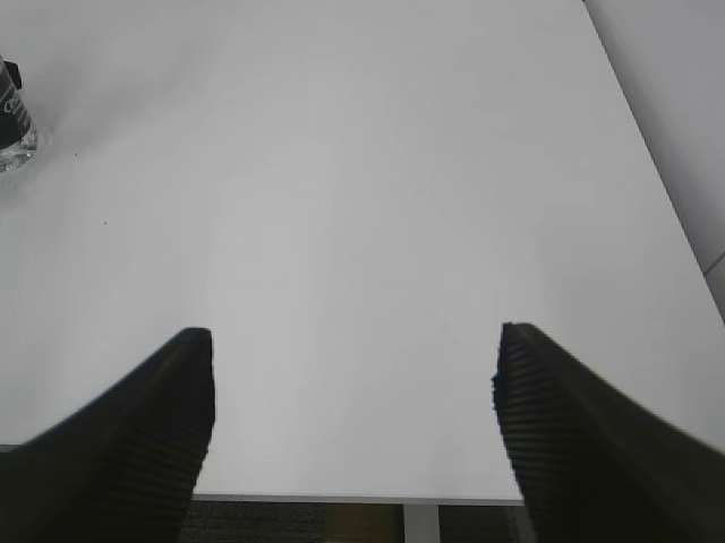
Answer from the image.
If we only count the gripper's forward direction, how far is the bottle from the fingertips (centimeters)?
33.5 cm.
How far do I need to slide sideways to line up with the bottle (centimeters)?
Left 25.5 cm.
